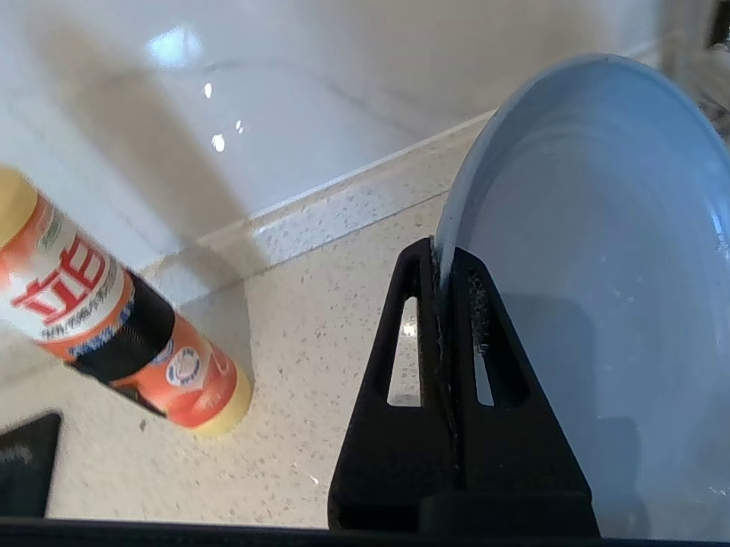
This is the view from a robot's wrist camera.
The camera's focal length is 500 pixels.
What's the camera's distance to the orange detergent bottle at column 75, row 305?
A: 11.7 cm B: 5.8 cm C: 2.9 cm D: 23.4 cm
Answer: D
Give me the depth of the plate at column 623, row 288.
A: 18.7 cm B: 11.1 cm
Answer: A
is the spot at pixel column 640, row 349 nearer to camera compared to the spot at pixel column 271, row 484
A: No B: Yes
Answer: B
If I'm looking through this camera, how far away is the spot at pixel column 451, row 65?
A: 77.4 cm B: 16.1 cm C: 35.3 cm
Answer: C
